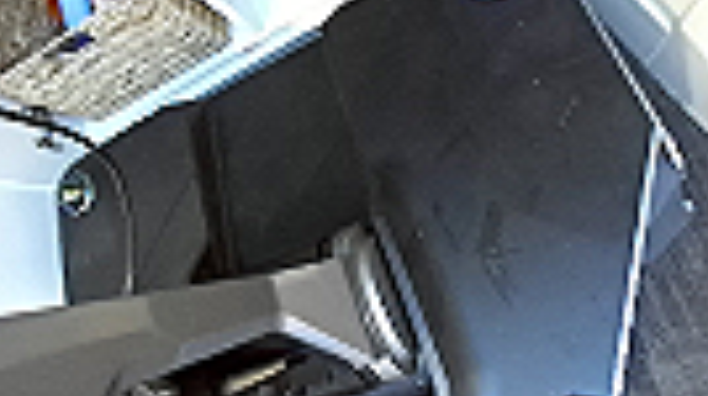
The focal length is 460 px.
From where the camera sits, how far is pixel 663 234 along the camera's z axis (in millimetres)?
403

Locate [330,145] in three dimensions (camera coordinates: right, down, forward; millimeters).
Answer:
(-26, -57, 497)

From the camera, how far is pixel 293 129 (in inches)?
20.54

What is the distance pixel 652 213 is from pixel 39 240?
75.3 centimetres

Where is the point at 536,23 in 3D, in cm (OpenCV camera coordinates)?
(16.0, -15.3, 40.9)

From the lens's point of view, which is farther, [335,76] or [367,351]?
[335,76]

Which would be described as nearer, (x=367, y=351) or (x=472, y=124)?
(x=367, y=351)

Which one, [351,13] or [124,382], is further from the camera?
[351,13]

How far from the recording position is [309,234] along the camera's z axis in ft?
1.566

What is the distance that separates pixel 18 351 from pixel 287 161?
0.397 meters

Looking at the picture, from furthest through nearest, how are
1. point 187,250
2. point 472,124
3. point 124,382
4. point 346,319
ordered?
point 187,250 → point 472,124 → point 346,319 → point 124,382

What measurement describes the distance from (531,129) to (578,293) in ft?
0.452

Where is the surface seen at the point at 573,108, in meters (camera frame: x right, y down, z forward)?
(0.181, -0.074, 0.387)

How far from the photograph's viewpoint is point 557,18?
0.404 m

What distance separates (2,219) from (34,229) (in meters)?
0.045

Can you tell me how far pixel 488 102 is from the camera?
413 millimetres

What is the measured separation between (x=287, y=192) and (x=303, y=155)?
44 millimetres

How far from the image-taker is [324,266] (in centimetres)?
30.9

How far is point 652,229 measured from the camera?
37.4 centimetres

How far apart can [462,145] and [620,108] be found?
126 millimetres

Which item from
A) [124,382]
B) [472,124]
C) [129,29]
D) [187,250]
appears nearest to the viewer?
[124,382]

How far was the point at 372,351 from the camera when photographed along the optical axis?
0.316 metres

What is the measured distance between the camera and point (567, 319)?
1.183 ft
